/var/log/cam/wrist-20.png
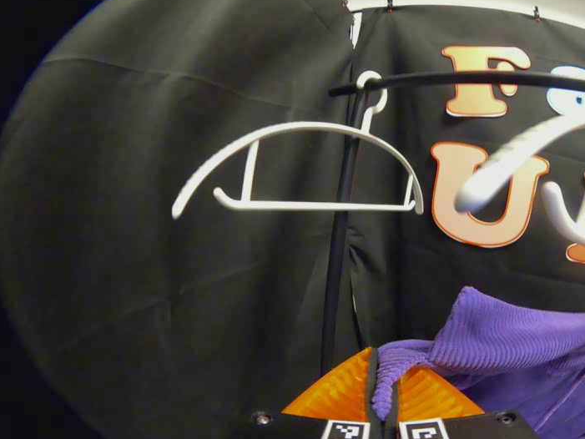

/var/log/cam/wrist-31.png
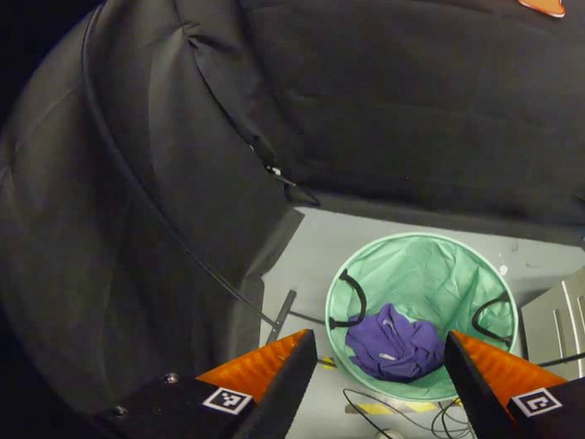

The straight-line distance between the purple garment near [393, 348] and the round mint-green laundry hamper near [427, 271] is 26.8 cm.
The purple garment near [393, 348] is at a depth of 43.6 cm.
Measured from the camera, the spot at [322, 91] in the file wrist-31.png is 77.2 cm away.
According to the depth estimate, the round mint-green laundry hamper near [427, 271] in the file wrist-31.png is 60.5 cm from the camera.
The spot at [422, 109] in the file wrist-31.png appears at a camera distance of 67.5 cm.
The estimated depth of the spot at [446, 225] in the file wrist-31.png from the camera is 105.5 cm.
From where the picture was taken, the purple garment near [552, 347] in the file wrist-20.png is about 6.8 cm away.
